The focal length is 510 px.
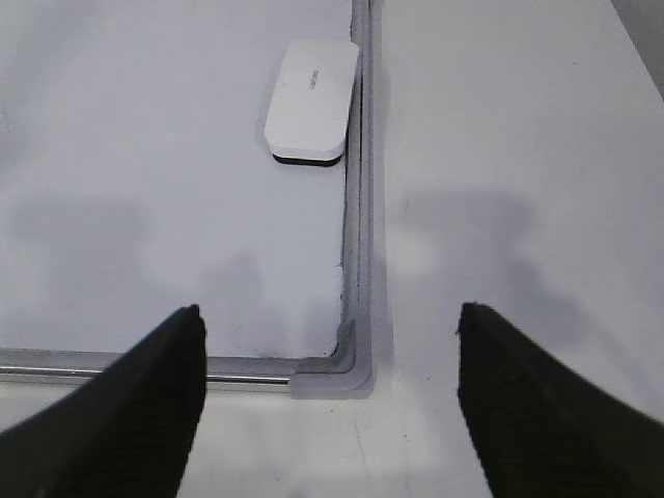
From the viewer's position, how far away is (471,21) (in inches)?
19.46

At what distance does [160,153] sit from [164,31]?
0.16m

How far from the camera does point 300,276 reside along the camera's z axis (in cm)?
33.1

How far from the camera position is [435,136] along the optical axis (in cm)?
40.4

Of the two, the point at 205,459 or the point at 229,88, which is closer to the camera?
the point at 205,459

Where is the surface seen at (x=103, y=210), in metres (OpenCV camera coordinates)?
(-0.164, -0.014, 0.362)

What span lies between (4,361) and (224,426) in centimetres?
13.3

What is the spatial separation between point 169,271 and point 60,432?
27.2 cm

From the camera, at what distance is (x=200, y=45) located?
18.81 inches

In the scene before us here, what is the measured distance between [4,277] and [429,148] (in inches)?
12.08

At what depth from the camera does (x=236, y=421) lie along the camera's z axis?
0.28 m

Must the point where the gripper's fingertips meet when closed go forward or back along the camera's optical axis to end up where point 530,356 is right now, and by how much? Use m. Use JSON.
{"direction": "back", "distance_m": 0.030}

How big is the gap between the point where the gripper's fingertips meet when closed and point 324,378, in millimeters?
170

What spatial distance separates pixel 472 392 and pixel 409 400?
19.1 centimetres

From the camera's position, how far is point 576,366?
0.30 metres

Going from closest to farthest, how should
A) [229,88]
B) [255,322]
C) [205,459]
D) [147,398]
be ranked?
[147,398], [205,459], [255,322], [229,88]

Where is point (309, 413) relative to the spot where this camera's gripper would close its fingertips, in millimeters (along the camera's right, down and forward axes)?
(-13, 77, 164)

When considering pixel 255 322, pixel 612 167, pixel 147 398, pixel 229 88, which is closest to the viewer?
pixel 147 398

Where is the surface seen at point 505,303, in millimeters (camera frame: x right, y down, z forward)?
(108, 46, 321)

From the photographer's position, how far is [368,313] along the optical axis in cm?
30.9

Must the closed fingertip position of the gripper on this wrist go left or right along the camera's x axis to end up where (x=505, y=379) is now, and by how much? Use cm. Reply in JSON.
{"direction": "right", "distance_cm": 3.1}

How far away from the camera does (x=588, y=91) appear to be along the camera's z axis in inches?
17.11

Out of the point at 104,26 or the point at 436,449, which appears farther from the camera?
the point at 104,26

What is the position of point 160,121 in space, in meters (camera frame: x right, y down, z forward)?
(-0.142, -0.088, 0.417)

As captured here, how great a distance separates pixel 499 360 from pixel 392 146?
0.32 meters

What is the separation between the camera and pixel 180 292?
32.6 centimetres
